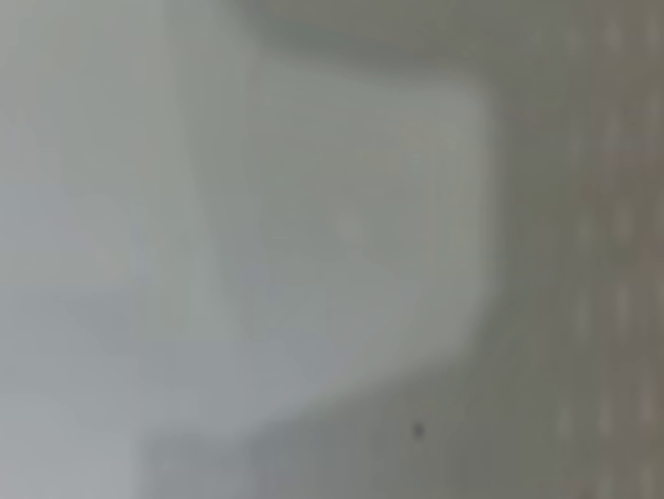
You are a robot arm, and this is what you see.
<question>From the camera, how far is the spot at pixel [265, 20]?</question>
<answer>Estimated at 185 mm.</answer>
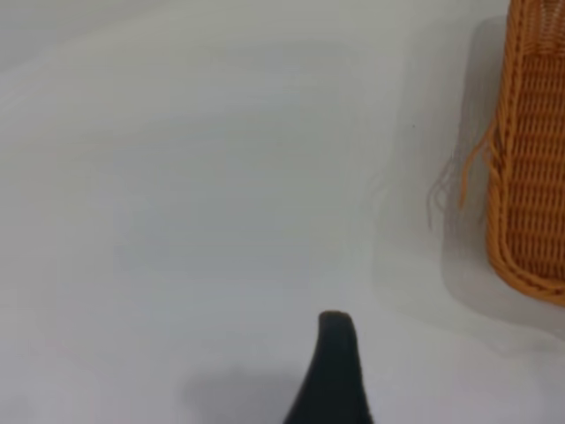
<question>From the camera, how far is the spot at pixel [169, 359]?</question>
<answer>Estimated at 461 mm.</answer>
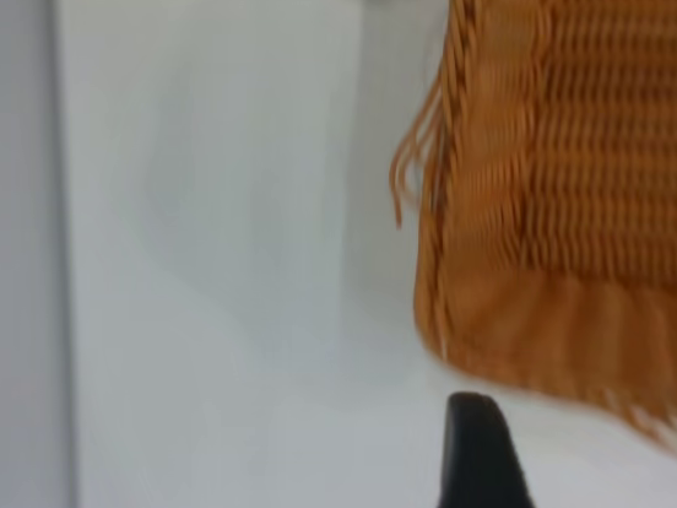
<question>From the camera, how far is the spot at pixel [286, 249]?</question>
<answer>Estimated at 465 mm.</answer>
